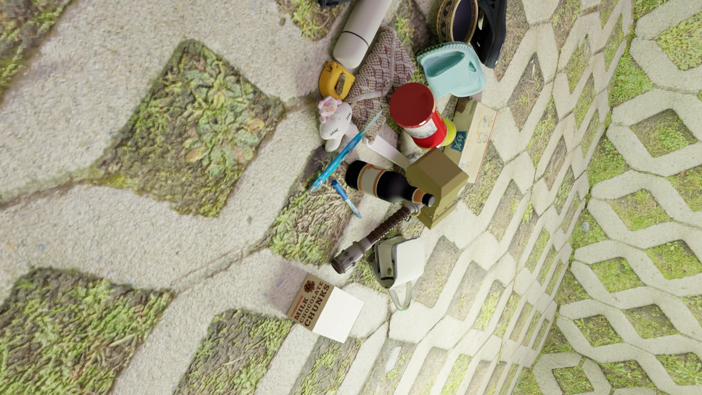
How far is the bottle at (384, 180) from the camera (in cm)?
96.1
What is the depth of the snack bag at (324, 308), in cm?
105.2
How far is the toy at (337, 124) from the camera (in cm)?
86.9
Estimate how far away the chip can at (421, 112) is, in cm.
102.4
